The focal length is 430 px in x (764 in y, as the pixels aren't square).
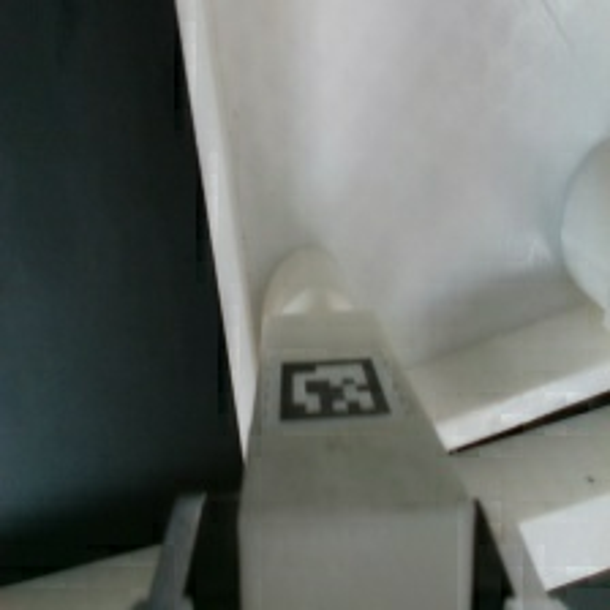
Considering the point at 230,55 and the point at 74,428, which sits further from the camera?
the point at 74,428

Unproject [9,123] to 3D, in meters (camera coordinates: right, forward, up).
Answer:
(-0.093, 0.133, 0.031)

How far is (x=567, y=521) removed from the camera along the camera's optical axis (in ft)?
0.494

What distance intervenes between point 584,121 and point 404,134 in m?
0.065

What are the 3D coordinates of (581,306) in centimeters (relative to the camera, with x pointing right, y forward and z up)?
(10.5, 16.7, -0.1)

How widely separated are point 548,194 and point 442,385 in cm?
5.4

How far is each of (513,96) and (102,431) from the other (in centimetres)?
16.0

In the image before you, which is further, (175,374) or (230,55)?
(175,374)

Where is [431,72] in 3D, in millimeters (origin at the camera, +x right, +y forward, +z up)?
(41, 143, 43)

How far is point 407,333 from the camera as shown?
0.161 metres

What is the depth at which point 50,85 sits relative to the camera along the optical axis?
5.22 inches

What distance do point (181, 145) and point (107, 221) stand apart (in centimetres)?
2.9

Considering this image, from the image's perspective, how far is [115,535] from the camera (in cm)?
16.6

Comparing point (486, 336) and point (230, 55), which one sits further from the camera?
point (486, 336)

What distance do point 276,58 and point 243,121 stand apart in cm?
1.5

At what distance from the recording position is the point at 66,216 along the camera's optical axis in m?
0.141

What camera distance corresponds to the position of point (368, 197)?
5.88 inches

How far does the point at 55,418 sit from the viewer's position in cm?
15.4

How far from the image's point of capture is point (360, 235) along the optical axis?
15.2 cm

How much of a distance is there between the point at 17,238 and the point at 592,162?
0.197 m

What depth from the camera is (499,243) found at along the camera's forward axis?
0.519ft
